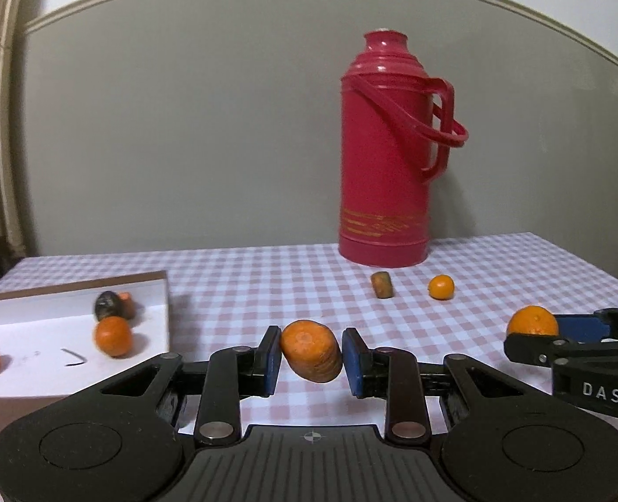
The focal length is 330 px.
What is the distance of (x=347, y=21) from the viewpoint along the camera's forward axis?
1.644 ft

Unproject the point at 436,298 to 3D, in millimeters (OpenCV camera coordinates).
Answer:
(162, 60, 391)

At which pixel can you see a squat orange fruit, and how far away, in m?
[312, 350], 0.135 m

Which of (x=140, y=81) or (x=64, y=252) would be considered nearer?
(x=140, y=81)

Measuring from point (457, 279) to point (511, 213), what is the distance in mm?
351

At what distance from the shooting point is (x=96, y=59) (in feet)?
1.549

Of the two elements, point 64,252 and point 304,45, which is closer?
point 304,45

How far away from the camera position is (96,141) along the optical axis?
0.530 meters

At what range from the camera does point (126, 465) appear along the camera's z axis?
0.143ft

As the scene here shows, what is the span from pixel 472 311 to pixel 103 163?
687 millimetres

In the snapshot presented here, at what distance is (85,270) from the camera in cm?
47.7

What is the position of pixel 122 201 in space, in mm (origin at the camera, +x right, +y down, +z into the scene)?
(-374, -100, 575)

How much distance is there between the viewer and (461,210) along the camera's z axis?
638mm

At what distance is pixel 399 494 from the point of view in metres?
0.042

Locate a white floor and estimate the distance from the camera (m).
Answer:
(41, 335), 0.286 m

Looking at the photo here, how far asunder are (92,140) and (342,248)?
0.539 meters

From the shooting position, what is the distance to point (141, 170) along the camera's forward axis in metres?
0.561

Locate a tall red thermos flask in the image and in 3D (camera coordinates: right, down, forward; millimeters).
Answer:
[390, 151], at (115, -141, 438)

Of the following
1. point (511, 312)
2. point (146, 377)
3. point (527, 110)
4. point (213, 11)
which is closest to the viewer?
point (146, 377)

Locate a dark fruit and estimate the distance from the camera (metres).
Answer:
(108, 305), 0.305 metres

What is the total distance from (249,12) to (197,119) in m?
0.228
